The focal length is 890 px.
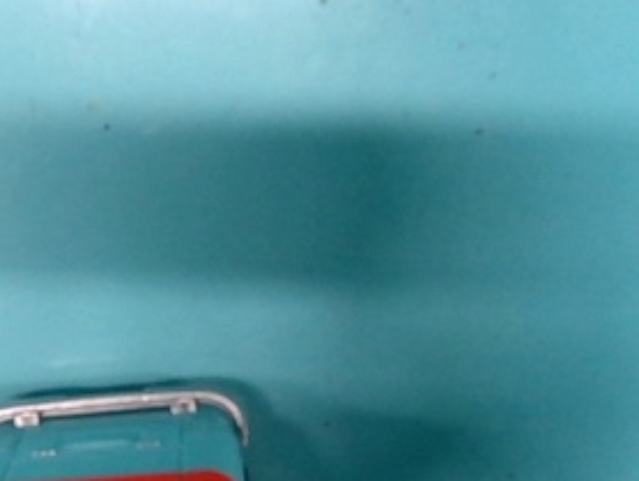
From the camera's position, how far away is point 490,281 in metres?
0.173

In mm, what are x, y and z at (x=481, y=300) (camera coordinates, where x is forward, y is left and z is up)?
(174, -30, -12)

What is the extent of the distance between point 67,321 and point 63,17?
5.5cm

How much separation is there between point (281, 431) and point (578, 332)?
60 millimetres

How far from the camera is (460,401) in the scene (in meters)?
0.177

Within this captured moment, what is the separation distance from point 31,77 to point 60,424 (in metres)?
0.063

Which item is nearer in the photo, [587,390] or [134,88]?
[134,88]

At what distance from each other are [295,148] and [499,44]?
4.0cm

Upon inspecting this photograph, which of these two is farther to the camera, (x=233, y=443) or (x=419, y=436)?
(x=419, y=436)

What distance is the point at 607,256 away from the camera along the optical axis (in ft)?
0.575

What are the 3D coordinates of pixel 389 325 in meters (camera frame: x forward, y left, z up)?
(0.173, -0.013, -0.016)

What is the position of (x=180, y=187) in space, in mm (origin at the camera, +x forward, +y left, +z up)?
(162, 26, 10)

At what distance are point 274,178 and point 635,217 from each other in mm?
67

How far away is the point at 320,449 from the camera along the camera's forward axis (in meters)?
0.176

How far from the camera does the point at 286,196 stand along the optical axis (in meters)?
0.165

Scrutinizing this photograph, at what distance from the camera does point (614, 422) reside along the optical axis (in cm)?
18.2

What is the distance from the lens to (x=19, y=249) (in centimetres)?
16.1

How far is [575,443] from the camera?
0.597 ft

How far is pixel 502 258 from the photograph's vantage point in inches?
6.80

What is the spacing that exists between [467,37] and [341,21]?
0.022m
